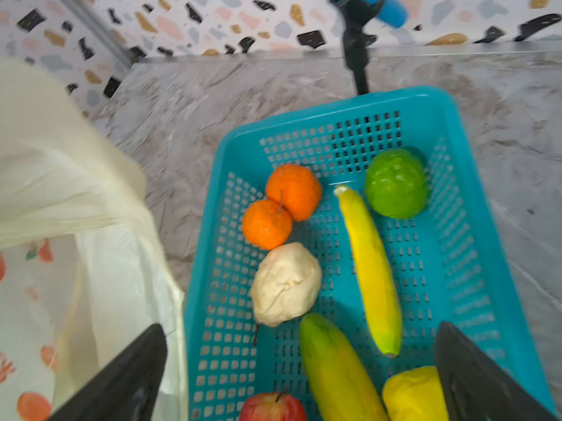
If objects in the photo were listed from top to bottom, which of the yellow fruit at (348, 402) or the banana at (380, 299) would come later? The yellow fruit
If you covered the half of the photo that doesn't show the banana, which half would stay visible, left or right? Right
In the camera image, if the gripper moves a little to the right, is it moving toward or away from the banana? Toward
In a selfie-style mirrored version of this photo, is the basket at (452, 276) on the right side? No
